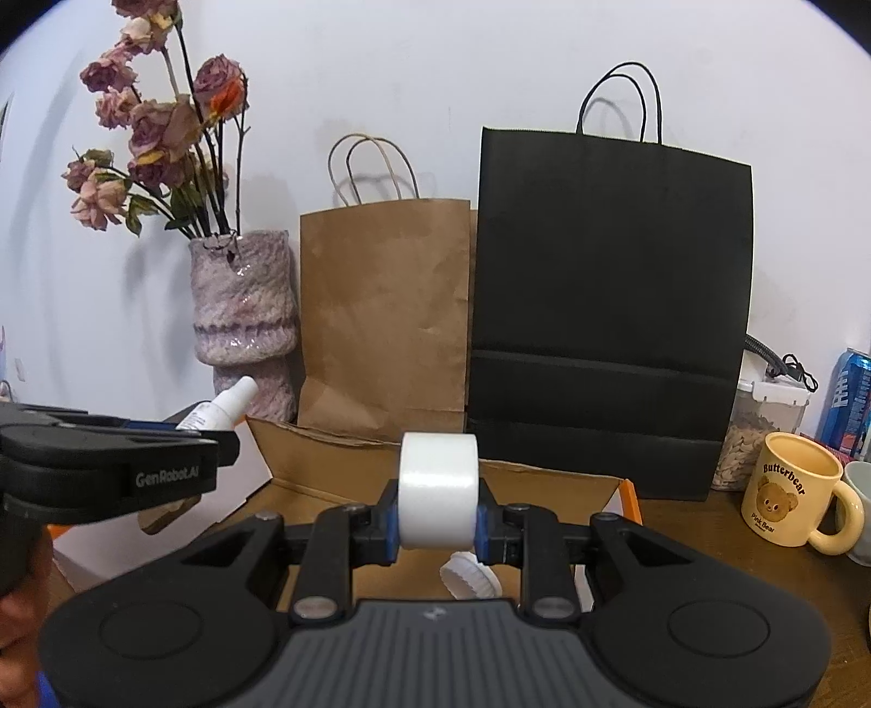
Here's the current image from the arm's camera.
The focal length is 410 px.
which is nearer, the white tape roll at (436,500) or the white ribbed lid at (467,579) the white tape roll
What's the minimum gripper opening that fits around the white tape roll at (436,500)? 2.3 cm
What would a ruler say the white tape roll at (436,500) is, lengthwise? 3.6 cm
